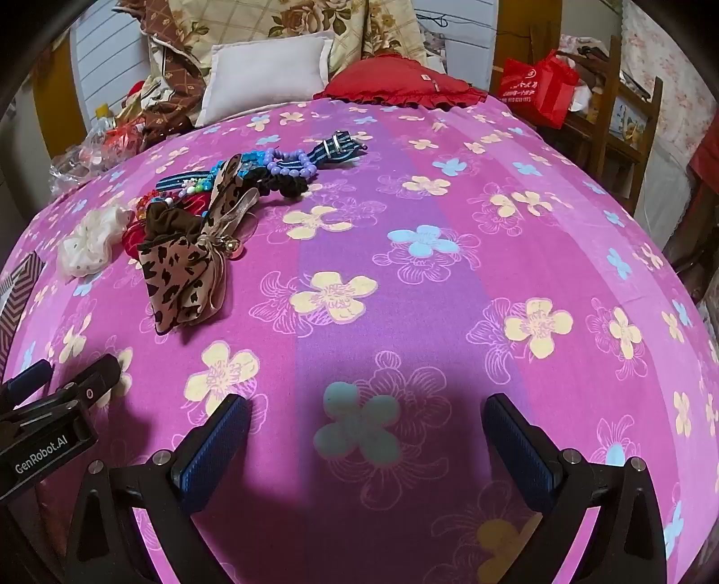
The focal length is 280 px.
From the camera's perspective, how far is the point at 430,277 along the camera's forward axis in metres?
0.156

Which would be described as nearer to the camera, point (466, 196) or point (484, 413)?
point (484, 413)

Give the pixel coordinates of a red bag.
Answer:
(539, 85)

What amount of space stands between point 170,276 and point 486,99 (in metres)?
0.700

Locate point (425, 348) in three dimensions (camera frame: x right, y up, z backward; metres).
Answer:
(0.030, -0.014, -0.130)

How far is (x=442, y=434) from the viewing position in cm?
10.6

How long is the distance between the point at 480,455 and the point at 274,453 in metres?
0.087

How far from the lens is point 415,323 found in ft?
0.454

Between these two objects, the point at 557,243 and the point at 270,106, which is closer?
the point at 557,243

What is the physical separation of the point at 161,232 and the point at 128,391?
0.357 ft

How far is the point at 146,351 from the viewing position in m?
0.129

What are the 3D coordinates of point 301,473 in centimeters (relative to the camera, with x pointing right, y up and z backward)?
(-2.4, -6.2, -9.7)

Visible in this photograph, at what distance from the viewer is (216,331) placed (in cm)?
13.7

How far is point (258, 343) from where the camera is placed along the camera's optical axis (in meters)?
0.133

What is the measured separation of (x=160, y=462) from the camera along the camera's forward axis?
0.059 m

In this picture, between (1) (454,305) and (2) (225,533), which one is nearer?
(2) (225,533)

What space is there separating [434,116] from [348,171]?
271 millimetres

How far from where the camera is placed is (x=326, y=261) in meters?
0.165
